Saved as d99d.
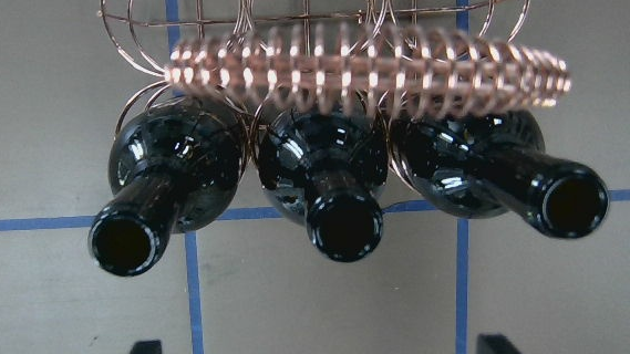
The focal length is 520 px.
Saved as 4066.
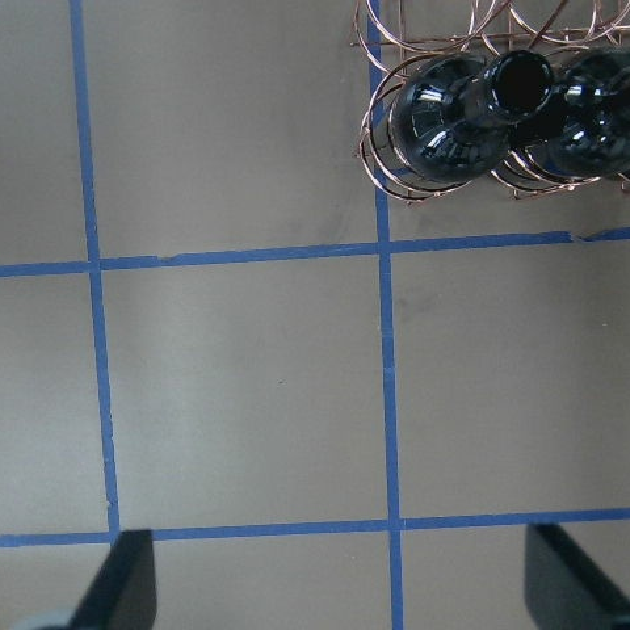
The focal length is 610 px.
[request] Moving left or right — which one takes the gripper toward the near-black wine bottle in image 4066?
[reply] right
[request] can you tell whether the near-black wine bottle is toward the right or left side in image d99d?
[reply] left
